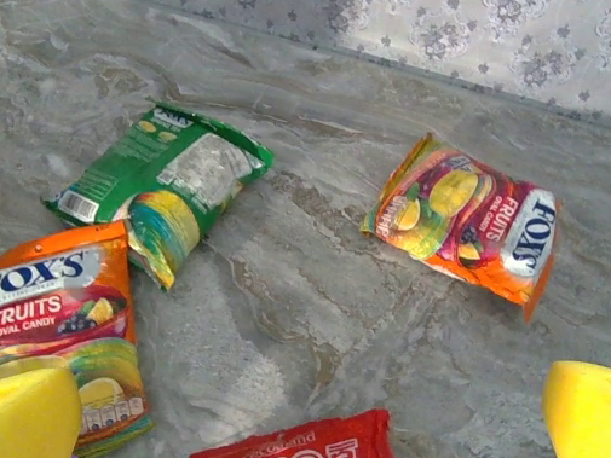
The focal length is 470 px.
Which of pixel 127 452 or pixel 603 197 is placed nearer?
pixel 127 452

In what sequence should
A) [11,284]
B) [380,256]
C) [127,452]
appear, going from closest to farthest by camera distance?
[127,452], [11,284], [380,256]

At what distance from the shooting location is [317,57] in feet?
1.761

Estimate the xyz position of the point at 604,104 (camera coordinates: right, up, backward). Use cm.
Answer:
(33.8, 14.1, -52.2)

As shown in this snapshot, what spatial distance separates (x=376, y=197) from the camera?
43.5cm

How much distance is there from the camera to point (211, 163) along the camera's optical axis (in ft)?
1.271

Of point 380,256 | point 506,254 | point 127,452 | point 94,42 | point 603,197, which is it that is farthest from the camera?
point 94,42

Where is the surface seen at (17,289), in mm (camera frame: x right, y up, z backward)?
(-198, -41, -325)

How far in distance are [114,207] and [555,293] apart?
14.40 inches

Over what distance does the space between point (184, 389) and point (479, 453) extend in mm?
206

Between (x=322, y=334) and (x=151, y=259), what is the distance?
140 millimetres

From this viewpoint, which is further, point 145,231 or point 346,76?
point 346,76

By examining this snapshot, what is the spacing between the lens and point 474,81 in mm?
548

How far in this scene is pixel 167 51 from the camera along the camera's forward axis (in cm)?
52.0

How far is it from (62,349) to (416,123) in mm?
381

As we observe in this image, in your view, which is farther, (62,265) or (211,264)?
(211,264)

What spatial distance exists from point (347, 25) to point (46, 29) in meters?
0.343

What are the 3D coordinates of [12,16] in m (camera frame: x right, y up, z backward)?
(-0.336, 0.245, -0.529)

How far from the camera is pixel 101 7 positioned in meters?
0.553

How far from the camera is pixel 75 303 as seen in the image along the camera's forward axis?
1.056 feet

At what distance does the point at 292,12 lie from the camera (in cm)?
54.8

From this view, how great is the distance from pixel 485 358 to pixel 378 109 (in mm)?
272

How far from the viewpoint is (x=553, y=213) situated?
391mm
